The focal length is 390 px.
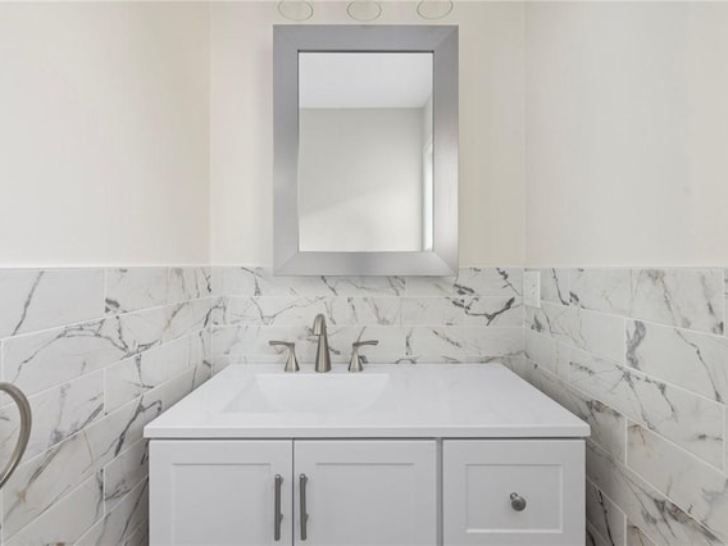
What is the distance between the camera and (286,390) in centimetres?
117

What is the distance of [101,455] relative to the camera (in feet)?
2.62

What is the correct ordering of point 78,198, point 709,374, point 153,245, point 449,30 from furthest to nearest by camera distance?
1. point 449,30
2. point 153,245
3. point 78,198
4. point 709,374

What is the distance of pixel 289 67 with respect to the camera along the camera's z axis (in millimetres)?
1230

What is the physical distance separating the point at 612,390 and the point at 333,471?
630mm

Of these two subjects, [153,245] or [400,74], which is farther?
[400,74]

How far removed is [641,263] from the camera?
2.50 feet

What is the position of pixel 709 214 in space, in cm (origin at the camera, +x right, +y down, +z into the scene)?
(55, -9, 61)

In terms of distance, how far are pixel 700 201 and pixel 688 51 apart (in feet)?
0.86

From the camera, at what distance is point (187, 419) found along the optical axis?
0.81 meters

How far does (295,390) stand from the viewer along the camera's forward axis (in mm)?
1166

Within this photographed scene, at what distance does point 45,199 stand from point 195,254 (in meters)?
0.53

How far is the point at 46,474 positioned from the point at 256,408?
1.50 feet

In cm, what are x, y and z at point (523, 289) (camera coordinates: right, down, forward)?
(54, 5, 129)

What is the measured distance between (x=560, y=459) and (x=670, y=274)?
0.41 m

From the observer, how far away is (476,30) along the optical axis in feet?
4.27

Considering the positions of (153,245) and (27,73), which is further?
(153,245)

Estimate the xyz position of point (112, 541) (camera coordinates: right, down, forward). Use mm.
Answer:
(-541, 577, 832)

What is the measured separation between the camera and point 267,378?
1.17 m

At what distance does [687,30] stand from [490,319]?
0.87 meters

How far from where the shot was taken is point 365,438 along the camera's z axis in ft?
2.53

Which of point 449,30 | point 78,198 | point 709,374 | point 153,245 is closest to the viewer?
point 709,374

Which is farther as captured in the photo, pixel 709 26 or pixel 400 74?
pixel 400 74
